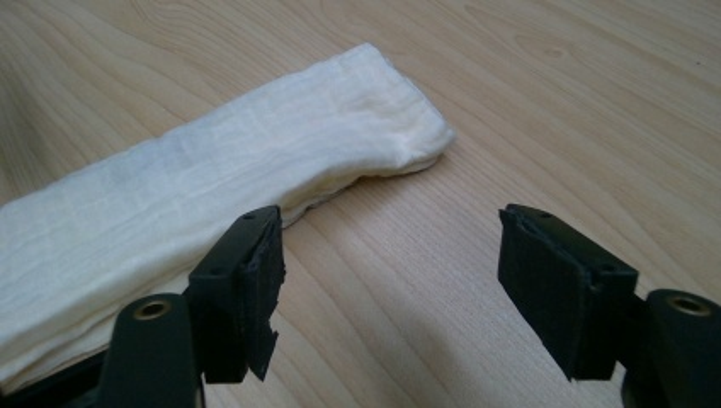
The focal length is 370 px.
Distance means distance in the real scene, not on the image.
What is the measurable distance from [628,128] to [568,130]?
0.100 feet

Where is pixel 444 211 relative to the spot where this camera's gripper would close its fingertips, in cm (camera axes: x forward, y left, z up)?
(4.6, -2.8, 0.5)

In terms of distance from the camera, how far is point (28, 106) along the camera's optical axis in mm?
191

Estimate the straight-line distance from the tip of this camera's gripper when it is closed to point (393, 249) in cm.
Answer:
3.9

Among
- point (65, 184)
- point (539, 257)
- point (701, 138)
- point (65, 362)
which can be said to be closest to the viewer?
point (539, 257)

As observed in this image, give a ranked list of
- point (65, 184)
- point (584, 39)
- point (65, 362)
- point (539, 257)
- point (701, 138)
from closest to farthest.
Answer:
1. point (539, 257)
2. point (65, 362)
3. point (65, 184)
4. point (701, 138)
5. point (584, 39)

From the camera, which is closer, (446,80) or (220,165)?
(220,165)

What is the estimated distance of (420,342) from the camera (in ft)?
0.432

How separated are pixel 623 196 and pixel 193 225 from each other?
186 mm

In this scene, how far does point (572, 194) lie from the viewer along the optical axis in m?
0.163

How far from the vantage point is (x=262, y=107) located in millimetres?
176

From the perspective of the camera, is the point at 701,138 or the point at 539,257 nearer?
the point at 539,257

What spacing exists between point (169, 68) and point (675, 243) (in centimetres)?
25.9

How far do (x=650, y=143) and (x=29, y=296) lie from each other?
27.5 centimetres

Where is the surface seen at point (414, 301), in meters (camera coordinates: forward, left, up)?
(0.139, -0.021, -0.036)

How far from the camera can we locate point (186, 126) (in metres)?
0.175

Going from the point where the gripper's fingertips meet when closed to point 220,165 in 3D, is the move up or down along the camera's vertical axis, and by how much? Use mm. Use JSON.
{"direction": "up", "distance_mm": 25}

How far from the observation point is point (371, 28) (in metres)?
0.221

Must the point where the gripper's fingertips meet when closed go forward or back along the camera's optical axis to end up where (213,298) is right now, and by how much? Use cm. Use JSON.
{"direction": "back", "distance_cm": 4.6}

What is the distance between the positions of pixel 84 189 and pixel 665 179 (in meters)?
0.259

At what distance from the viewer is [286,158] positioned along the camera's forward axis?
6.33 inches

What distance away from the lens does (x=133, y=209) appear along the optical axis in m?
0.152

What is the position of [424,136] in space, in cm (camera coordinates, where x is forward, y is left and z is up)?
(16.6, -2.9, 3.1)

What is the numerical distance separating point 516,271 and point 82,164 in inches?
7.48

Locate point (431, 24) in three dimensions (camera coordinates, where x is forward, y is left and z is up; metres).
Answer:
(0.222, -0.044, 0.109)

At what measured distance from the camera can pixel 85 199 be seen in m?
0.155

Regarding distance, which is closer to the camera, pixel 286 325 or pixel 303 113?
pixel 286 325
